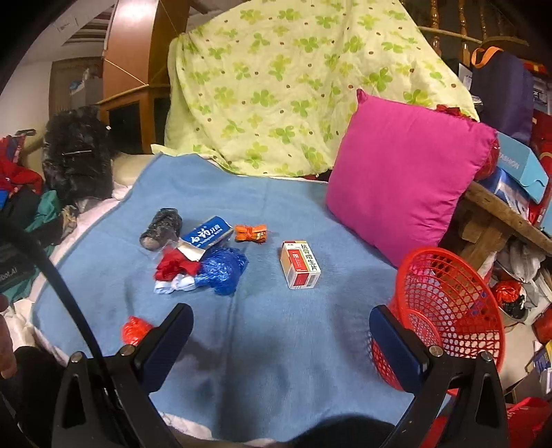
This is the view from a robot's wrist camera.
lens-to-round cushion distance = can't see any round cushion
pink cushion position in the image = [403, 179]
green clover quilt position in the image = [293, 86]
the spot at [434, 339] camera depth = 292 mm
